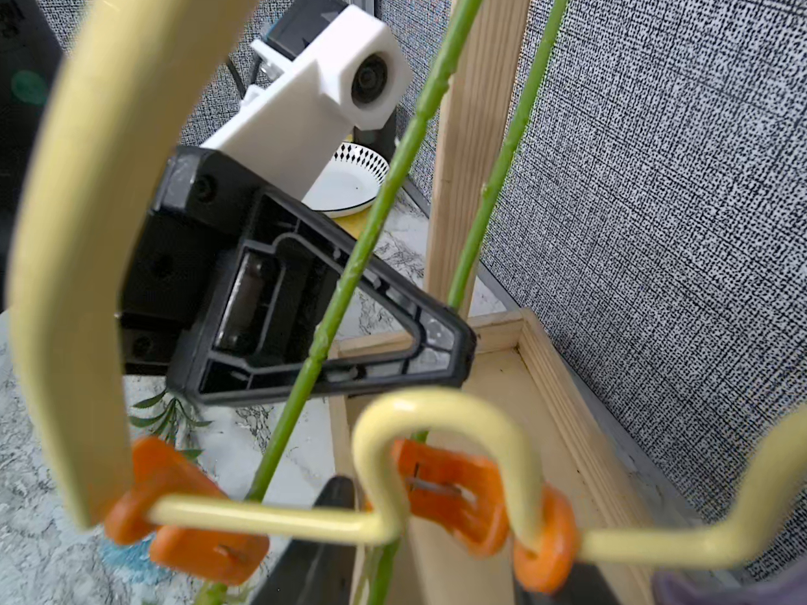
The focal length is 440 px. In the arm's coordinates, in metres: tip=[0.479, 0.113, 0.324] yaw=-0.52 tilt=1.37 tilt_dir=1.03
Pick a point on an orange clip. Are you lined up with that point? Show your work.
Orange clip: pixel (228, 569)
Spot straight below the gripper: (434, 503)
Error right in the picture ~ -0.046 m
Error up in the picture ~ -0.006 m
Picture right, in the arm's axes = (cos(yaw), sin(yaw)) = (cos(-0.52), sin(-0.52)) = (0.868, -0.497)
Picture up, in the arm's axes = (-sin(yaw), cos(yaw)) = (0.497, 0.868)
Move = error right * picture right + error up * picture up = -0.046 * (0.868, -0.497) + (-0.006) * (0.497, 0.868) = (-0.043, 0.018) m
Target = tip + move = (0.479, 0.113) + (-0.043, 0.018) = (0.436, 0.131) m
Distance to move = sqrt((-0.043)**2 + 0.018**2) = 0.047 m
Lined up (within 0.02 m)? 0.047 >= 0.02, so no
